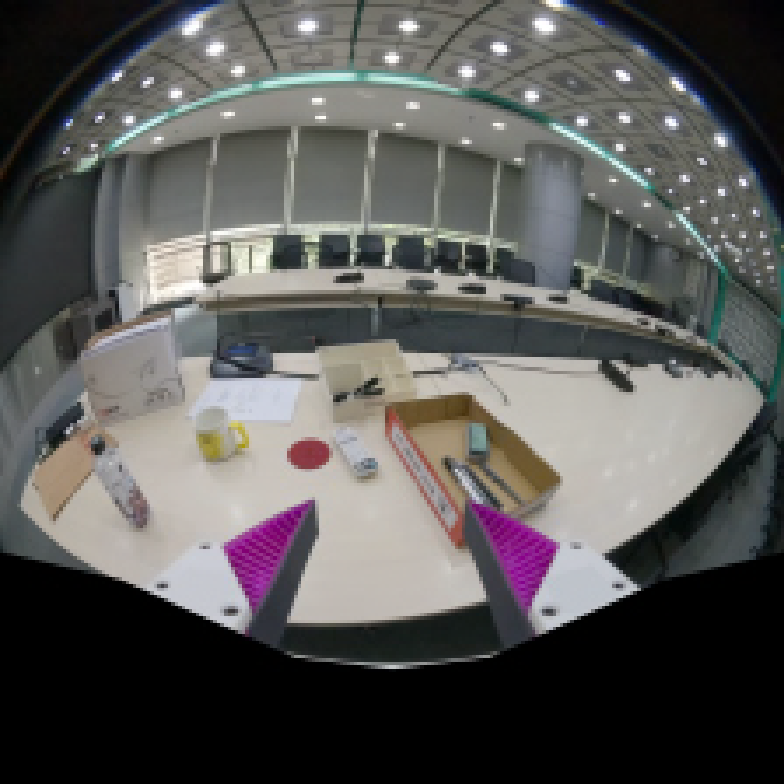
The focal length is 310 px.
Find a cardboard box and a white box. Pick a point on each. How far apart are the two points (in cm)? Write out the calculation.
Cardboard box: pixel (446, 435), depth ≈ 70.1 cm
White box: pixel (344, 369), depth ≈ 75.8 cm
Difference in the image plane ≈ 29.2 cm
Depth difference = 75.8 - 70.1 = 5.7 cm
Straight-line distance = √(difference in the image plane² + depth difference²) = √(29.2² + 5.7²) = 29.8 cm
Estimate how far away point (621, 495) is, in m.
0.53
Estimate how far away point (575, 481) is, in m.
0.58
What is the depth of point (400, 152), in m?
4.26
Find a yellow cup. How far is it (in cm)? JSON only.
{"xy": [218, 439], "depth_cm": 52.6}
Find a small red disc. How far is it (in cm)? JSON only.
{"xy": [306, 456], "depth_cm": 59.9}
